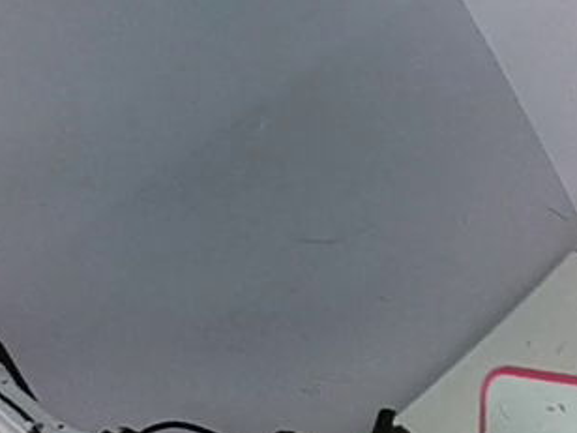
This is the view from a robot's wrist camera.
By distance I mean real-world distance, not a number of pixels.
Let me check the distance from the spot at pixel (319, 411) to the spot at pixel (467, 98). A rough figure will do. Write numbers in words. five hundred sixteen millimetres
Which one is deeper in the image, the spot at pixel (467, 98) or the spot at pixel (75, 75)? the spot at pixel (467, 98)
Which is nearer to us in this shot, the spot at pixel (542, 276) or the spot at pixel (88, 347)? the spot at pixel (88, 347)
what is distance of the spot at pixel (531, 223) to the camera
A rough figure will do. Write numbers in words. nine hundred ninety-eight millimetres
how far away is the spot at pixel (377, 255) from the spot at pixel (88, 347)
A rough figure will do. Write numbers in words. four hundred seventeen millimetres
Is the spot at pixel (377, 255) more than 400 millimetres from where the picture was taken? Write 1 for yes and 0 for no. 1
